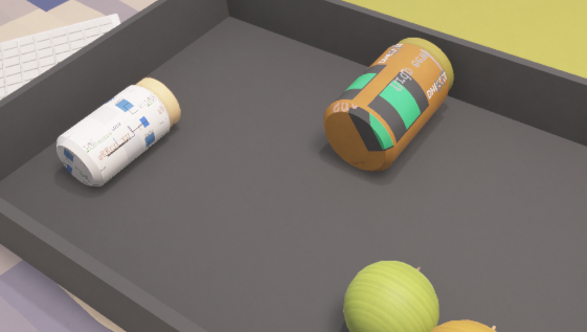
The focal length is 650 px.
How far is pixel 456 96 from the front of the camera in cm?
69.2

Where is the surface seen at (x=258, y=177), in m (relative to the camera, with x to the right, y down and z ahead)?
(-0.033, 0.011, 0.641)

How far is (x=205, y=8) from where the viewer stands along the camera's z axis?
80.9cm

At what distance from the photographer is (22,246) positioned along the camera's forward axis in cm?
57.2

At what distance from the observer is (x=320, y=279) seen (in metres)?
0.551

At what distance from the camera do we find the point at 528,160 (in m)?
0.620

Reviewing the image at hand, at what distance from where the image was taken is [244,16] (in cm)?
83.1

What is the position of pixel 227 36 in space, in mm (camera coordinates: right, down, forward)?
(-82, -163, 818)

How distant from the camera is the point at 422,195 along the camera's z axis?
60.3cm

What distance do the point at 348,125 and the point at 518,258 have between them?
0.621 ft

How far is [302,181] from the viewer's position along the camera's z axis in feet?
2.070

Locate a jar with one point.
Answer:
[118, 132]
